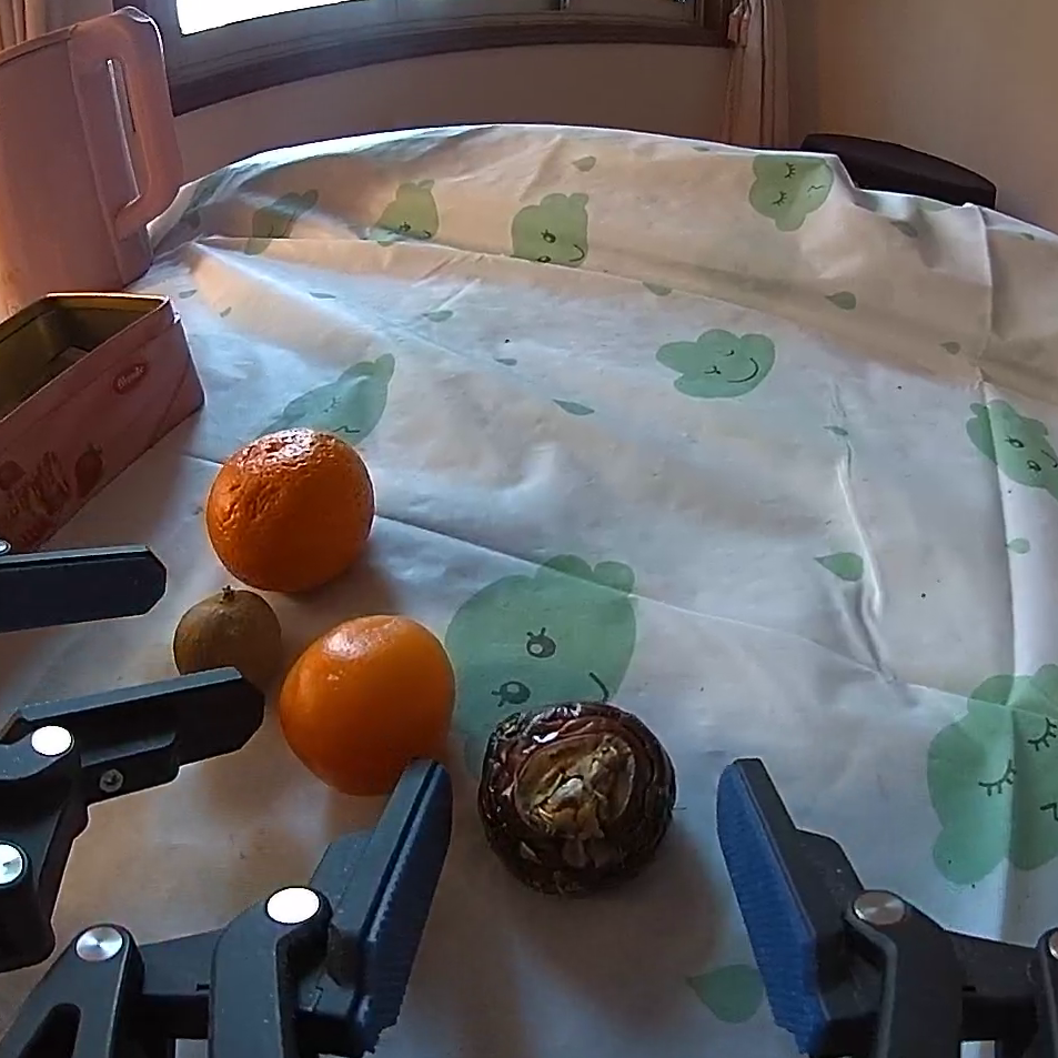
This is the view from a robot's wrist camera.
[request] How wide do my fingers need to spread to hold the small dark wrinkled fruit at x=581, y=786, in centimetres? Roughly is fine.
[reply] 4 cm
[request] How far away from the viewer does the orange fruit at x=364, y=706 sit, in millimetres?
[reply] 116 mm
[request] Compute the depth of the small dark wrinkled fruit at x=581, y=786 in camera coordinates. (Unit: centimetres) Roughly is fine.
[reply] 11 cm
